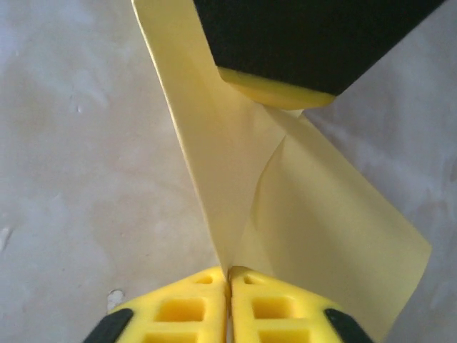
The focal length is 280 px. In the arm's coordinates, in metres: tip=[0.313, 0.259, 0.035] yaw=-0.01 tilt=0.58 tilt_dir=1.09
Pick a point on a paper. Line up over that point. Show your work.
Paper: at (281, 196)
Spot straight below the gripper: (213, 263)
Offset right in the image: about 0.032 m
Offset up in the image: about 0.027 m
Image right, in the arm's axes = (cos(yaw), sin(yaw)) = (cos(-0.01), sin(-0.01)) = (1.000, -0.010)
Image up, in the arm's axes = (-sin(yaw), cos(yaw)) = (0.010, 1.000)
Move = offset right * image right + offset up * image up = 0.032 * (1.000, -0.010) + 0.027 * (0.010, 1.000) = (0.032, 0.027) m
Goal = tip + move = (0.313, 0.259) + (0.032, 0.027) = (0.345, 0.286) m
Length of the move = sqrt(0.032^2 + 0.027^2) = 0.042 m
Lined up before moving (within 0.02 m)? 0.042 >= 0.02, so no
